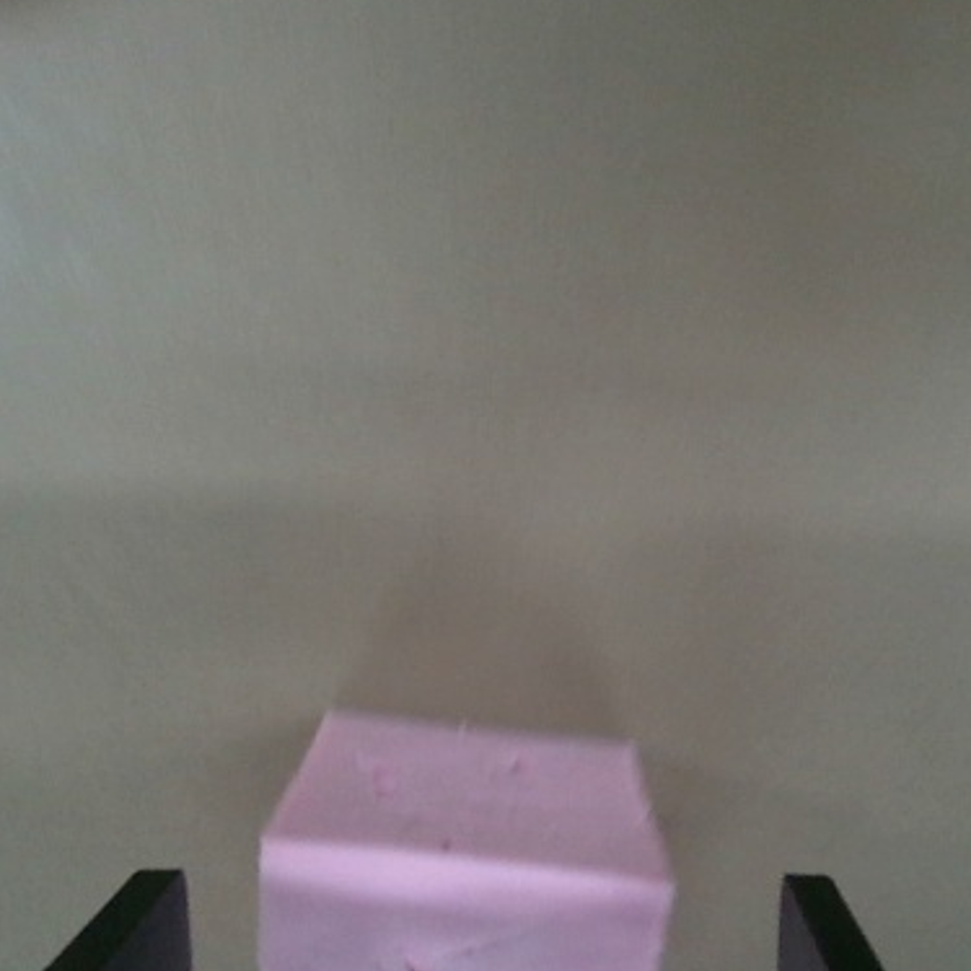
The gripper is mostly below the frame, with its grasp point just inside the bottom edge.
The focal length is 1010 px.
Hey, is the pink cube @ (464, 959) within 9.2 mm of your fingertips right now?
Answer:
no
